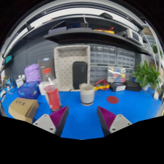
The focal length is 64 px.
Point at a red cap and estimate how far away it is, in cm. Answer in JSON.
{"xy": [47, 71], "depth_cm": 23.9}
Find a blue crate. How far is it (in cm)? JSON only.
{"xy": [29, 90], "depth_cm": 34.1}
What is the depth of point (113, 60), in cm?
50.7
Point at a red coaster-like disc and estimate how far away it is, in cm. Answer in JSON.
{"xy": [113, 99], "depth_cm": 40.5}
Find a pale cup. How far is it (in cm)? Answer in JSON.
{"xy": [87, 94], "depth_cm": 33.7}
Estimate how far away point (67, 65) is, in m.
0.517
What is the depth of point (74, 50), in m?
0.464
